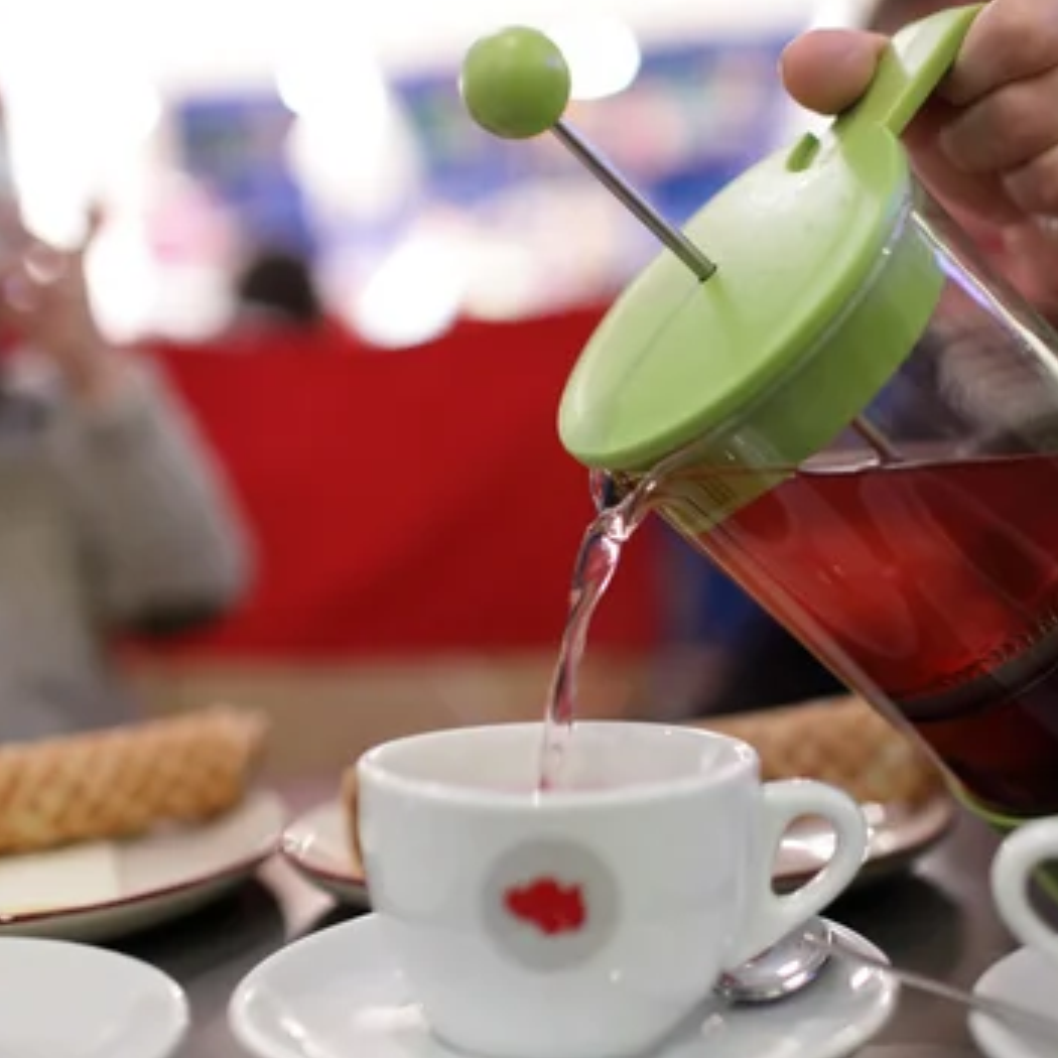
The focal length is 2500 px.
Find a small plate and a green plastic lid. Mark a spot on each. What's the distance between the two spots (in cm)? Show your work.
Small plate: at (793, 856), depth ≈ 63.7 cm
Green plastic lid: at (772, 294), depth ≈ 52.6 cm
Offset across the image ≈ 13.5 cm
Depth offset = 63.7 - 52.6 = 11.1 cm
Total distance = √(offset across the image² + depth offset²) = √(13.5² + 11.1²) = 17.5 cm
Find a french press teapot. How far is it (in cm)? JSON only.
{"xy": [944, 460], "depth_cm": 57.8}
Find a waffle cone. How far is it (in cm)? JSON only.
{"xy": [7, 799], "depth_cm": 68.5}
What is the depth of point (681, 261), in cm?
55.9
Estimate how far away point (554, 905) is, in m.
0.499
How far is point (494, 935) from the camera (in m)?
0.501
